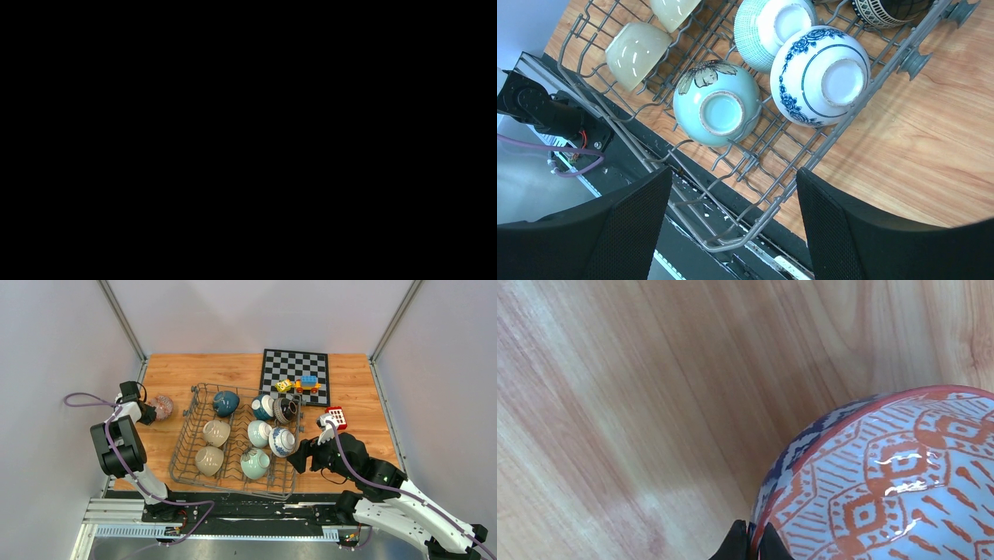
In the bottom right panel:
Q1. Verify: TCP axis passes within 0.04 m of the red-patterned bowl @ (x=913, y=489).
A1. no

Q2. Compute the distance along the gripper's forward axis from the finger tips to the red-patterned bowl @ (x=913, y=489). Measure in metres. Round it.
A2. approx. 0.03 m

